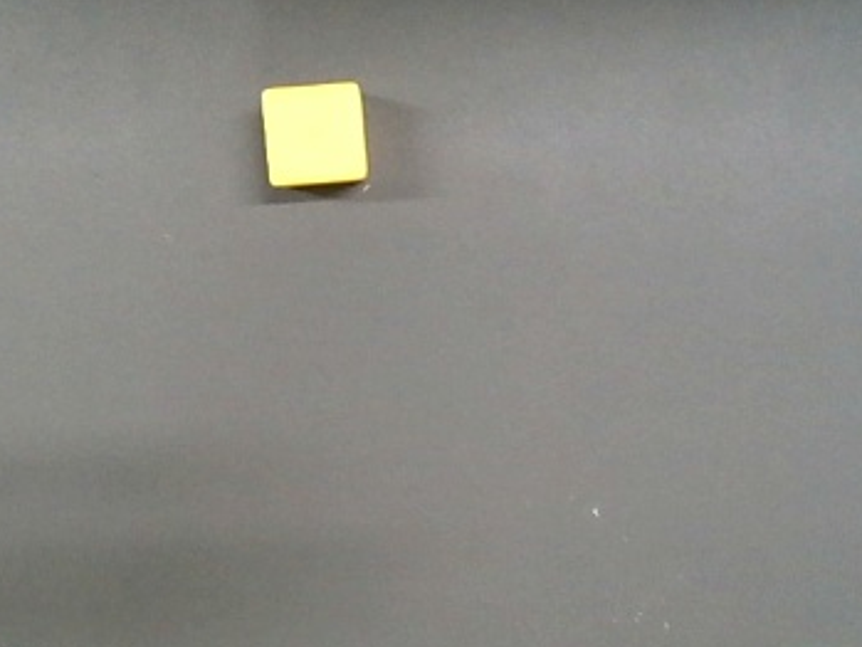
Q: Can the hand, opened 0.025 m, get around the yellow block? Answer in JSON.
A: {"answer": false}
